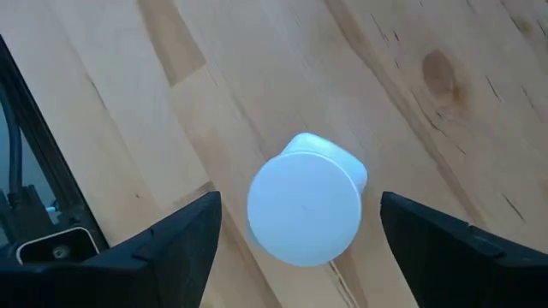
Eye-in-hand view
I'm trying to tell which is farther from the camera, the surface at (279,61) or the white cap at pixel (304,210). The surface at (279,61)
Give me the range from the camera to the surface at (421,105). Around 16.5 cm
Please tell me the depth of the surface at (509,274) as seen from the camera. Around 5.4 cm
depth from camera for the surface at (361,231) Around 17.2 cm
